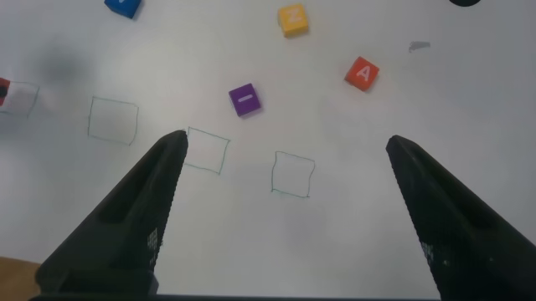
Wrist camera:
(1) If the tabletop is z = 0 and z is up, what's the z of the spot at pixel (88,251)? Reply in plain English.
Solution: It's 26.2 cm up.
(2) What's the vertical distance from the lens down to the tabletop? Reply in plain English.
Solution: The camera is at 33.4 cm.
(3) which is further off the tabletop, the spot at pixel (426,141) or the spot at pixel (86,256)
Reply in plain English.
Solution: It's the spot at pixel (86,256).
